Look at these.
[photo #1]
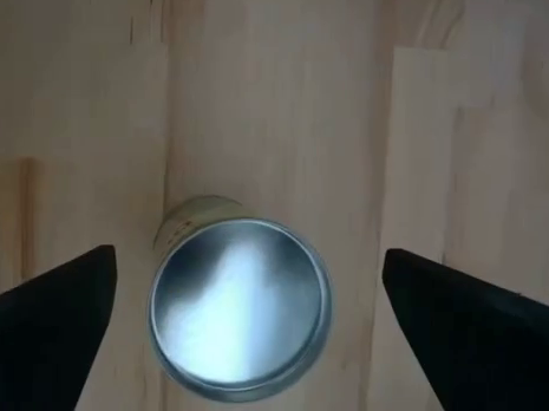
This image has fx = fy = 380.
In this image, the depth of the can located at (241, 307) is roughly 13 cm.
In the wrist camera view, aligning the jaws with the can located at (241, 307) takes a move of 0 cm left and 2 cm down.
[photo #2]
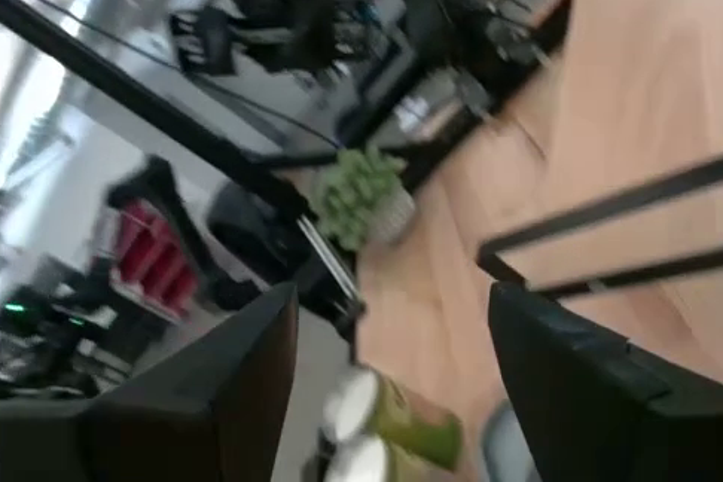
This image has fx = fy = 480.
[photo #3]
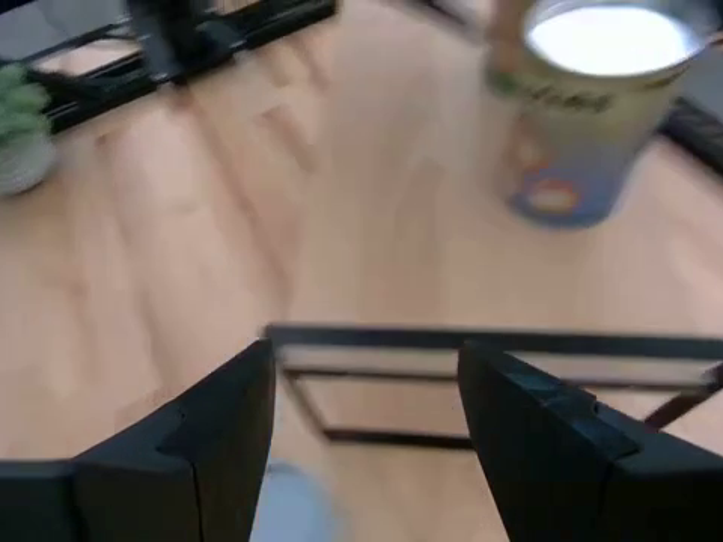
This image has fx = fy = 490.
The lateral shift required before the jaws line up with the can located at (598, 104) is 10 cm right.
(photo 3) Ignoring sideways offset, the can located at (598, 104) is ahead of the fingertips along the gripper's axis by 12 cm.
